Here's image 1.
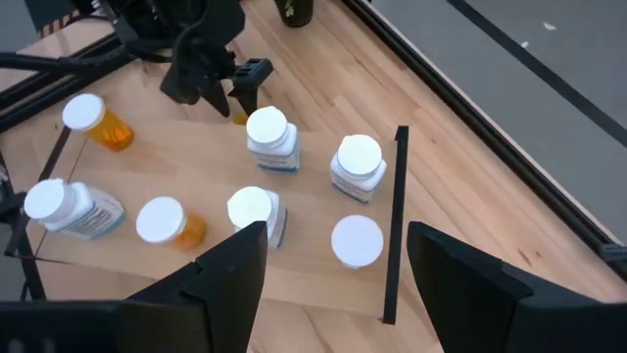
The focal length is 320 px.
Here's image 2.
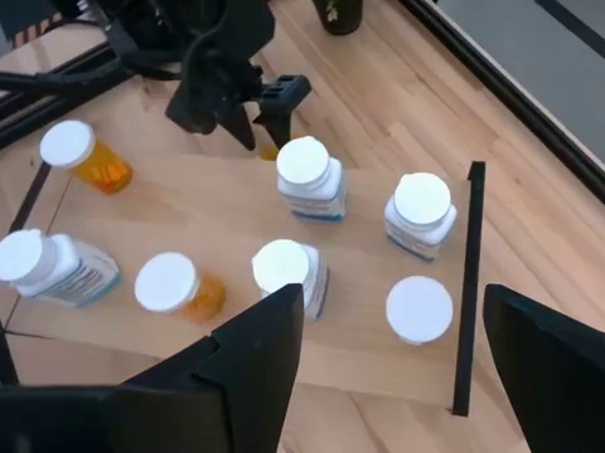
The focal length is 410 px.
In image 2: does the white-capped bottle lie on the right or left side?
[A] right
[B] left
[B] left
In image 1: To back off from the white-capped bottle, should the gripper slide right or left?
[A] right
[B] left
[A] right
